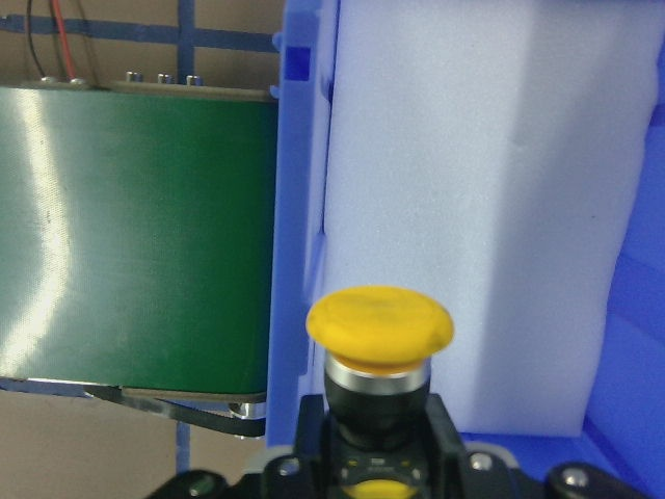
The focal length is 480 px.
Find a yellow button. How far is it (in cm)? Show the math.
Position in the image: (377, 327)
Opposite edges: (308, 329), (452, 329)
Apparent size = 452 - 308 = 144 px
True size ~ 4.2 cm
Distance = focal length * true size / apparent size = 480 * 4.2 / 144 = 14.0 cm
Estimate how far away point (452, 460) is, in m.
0.12
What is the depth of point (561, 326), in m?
0.29
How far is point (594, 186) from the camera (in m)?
0.27
